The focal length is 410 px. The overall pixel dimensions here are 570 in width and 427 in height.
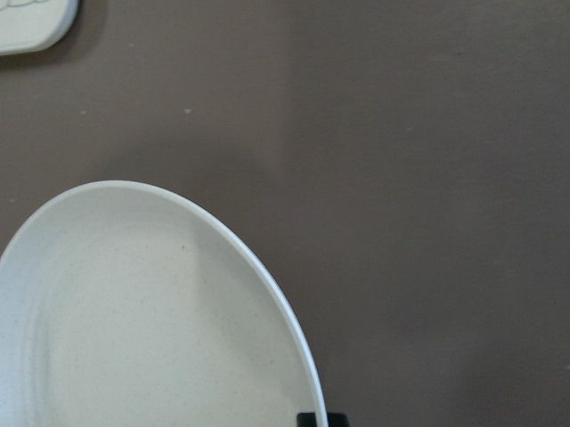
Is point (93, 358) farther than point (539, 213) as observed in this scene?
Yes

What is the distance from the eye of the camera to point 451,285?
0.185 metres

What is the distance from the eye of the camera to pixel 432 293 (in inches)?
7.39

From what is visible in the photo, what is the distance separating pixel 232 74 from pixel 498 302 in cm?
17.4

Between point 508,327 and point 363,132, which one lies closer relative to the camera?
point 508,327

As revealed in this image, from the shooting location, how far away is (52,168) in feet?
0.899

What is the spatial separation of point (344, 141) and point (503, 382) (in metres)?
0.129

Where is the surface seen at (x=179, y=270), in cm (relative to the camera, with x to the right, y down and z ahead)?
(-5.2, 2.9, 20.2)

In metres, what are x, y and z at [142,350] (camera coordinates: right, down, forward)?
(-0.074, 0.071, 0.211)

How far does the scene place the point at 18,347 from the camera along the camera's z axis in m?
0.234

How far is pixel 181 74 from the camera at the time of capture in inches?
9.36

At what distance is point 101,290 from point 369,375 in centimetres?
14.5

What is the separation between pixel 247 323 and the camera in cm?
19.1

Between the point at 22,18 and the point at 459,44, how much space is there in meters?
0.276

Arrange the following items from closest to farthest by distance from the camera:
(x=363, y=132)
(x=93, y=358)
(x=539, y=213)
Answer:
(x=539, y=213), (x=363, y=132), (x=93, y=358)

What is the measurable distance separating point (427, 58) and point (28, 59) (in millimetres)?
262

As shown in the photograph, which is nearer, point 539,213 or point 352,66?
point 539,213

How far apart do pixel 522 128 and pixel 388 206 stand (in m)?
0.065

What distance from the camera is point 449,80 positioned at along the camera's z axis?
18.6 centimetres

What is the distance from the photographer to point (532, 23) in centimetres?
17.4

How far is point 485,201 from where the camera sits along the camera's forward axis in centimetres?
18.0

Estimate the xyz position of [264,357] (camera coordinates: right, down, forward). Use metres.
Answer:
(-0.010, 0.066, 0.187)

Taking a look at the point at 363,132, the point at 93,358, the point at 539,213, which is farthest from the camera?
the point at 93,358
